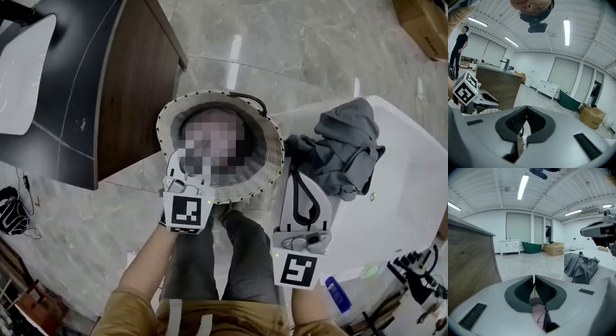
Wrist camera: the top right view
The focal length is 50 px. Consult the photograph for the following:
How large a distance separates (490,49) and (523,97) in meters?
4.721

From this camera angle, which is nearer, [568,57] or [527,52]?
[568,57]

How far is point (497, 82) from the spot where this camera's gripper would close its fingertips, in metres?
0.368

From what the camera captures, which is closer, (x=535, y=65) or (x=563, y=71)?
(x=563, y=71)

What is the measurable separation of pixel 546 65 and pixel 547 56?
0.651 meters

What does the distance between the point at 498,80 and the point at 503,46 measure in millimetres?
5081

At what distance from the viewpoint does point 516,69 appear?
438.2 centimetres

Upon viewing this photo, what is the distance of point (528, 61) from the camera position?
3.775 metres

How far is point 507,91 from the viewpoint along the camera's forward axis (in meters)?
0.490

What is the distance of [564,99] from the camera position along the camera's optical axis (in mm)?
2016

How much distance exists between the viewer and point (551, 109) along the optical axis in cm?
151.2

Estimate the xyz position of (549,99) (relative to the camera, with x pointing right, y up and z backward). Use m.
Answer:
(0.945, -0.800, -2.502)

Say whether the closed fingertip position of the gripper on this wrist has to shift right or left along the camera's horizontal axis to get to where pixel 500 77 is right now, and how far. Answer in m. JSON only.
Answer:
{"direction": "left", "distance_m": 0.241}

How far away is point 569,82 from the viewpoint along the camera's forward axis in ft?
8.272

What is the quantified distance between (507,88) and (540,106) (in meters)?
1.385

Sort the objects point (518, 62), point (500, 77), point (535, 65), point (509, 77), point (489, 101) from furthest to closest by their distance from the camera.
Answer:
point (518, 62) > point (535, 65) > point (509, 77) > point (500, 77) > point (489, 101)

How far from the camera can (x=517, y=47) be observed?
3847 mm

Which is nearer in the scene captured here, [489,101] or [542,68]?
[489,101]

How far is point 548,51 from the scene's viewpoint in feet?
9.308

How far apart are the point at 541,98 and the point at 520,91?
0.983 meters

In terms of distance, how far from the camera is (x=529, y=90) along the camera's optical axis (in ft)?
9.055

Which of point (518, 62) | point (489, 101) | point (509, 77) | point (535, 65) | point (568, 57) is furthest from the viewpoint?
point (518, 62)

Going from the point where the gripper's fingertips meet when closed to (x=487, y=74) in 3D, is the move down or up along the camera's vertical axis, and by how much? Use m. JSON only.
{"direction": "up", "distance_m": 0.118}

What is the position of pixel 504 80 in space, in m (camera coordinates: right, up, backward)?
(-0.246, 0.033, -0.400)

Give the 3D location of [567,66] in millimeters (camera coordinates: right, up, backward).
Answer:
(2105, 1005, -2575)

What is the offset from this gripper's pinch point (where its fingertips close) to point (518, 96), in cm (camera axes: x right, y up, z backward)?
(-43.8, -37.8, -158.2)

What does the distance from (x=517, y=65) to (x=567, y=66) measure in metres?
4.017
